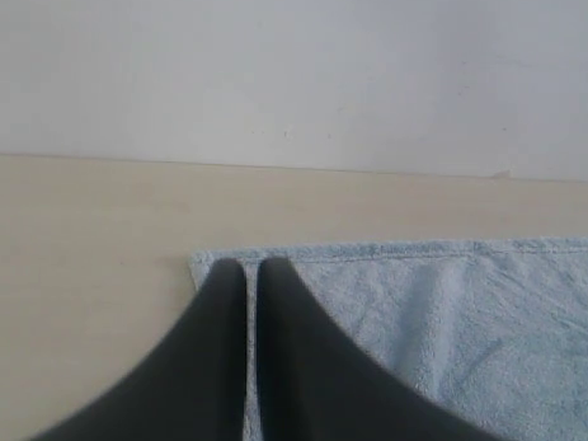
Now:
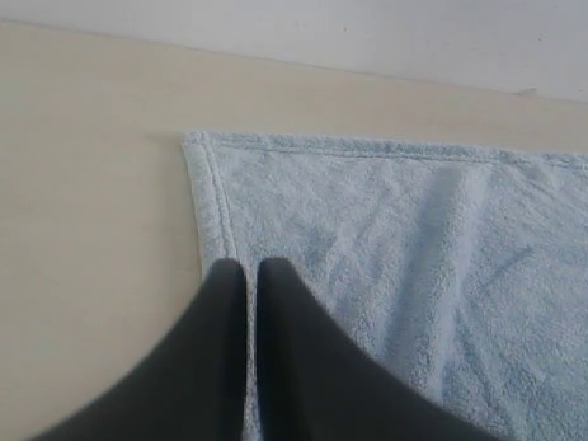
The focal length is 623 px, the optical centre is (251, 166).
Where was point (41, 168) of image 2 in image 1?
[69, 304]
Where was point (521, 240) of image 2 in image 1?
[492, 333]
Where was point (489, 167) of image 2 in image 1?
[464, 260]
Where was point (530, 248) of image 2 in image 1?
[500, 341]
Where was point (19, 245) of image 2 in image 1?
[56, 383]
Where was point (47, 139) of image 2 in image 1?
[73, 274]
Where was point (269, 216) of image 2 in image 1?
hidden
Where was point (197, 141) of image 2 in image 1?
[202, 262]
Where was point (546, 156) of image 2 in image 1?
[517, 243]
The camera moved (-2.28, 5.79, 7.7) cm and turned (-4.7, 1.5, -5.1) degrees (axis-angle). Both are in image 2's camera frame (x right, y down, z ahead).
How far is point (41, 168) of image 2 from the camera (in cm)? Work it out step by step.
Match in image 1: (69, 304)
Lens distortion: small
Without the rotation = (69, 304) rotated by (4.7, -1.5, 5.1) degrees = (45, 235)
Disparity in y = 235 - 168 = 67 px
Pixels from centre = 235 - 166 = 69 px
Depth = (focal length * move down - pixels from centre * move ahead) / disparity = (623 * 5.79 - 69 * 7.7) / 67 = (3607.17 - 531.3) / 67 = 3075.87 / 67 = 45.9 cm
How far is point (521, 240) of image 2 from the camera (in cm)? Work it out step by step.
Match in image 1: (492, 333)
Lens distortion: small
Without the rotation = (492, 333) rotated by (4.7, -1.5, 5.1) degrees = (456, 297)
Disparity in x = 456 - 521 = -65 px
Pixels from centre = 456 - 251 = 205 px
Depth = (focal length * move right - pixels from centre * move ahead) / disparity = (623 * (-2.28) - 205 * 7.7) / (-65) = (-1420.44 - 1578.5) / (-65) = -2998.94 / (-65) = 46.1 cm
